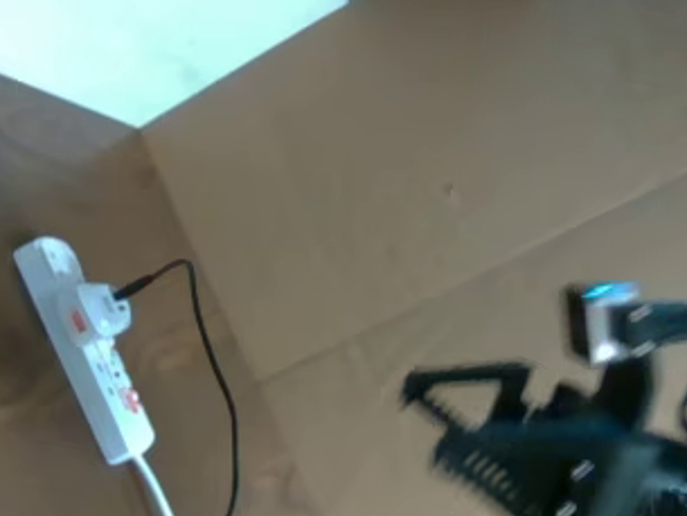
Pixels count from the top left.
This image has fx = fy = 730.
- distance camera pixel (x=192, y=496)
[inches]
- Somewhere near 28.7 in.
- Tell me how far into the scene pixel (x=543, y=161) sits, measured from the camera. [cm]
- Approximately 94.8 cm.
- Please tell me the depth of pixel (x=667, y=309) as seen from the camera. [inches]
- Roughly 15.4 in.
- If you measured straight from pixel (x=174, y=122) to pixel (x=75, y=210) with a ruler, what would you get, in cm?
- Somewhere around 32.6 cm.
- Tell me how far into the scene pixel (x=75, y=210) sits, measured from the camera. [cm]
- Somewhere near 77.4 cm.
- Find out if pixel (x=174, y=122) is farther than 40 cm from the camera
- yep
